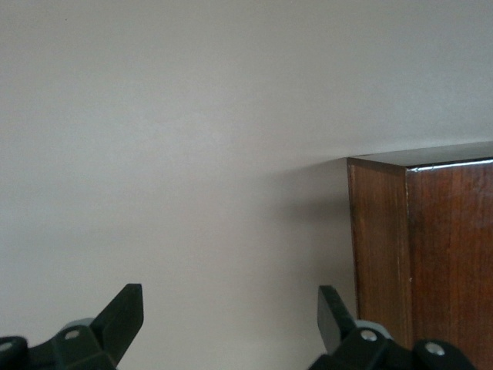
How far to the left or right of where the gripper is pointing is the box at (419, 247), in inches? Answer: 7.0 to the right
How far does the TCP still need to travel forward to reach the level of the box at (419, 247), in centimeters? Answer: 12.7
